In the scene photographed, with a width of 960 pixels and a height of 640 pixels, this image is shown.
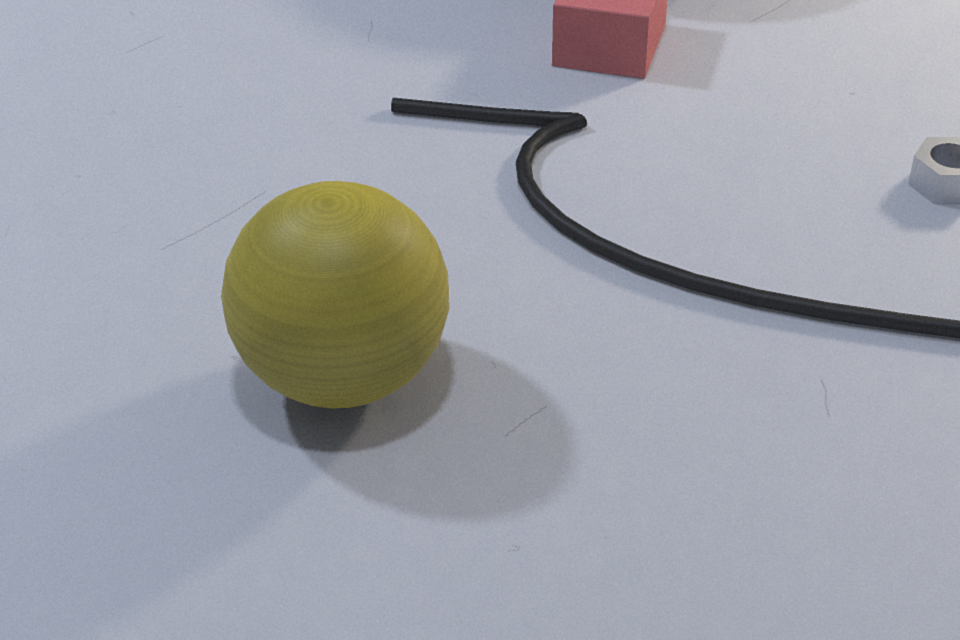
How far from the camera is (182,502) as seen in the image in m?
0.491

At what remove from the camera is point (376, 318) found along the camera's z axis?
478 mm

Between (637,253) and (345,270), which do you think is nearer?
(345,270)

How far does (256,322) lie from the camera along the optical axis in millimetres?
482

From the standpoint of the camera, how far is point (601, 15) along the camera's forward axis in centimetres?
66.1

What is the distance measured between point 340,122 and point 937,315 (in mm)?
252

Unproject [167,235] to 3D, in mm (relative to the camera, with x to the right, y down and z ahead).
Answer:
(-118, -32, 595)

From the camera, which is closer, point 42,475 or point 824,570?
point 824,570

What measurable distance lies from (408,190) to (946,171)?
0.673 feet

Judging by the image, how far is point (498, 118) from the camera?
647 millimetres

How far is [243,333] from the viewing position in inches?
19.22

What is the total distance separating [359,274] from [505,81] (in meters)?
0.224

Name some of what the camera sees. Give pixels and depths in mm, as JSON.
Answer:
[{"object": "block", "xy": [607, 35], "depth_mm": 666}]

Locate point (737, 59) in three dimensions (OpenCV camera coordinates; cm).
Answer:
(11.2, -11.3, 68.7)

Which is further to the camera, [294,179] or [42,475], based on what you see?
[294,179]

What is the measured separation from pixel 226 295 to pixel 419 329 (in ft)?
0.202

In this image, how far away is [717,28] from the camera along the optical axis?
0.707 meters

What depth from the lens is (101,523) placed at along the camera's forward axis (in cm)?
48.5
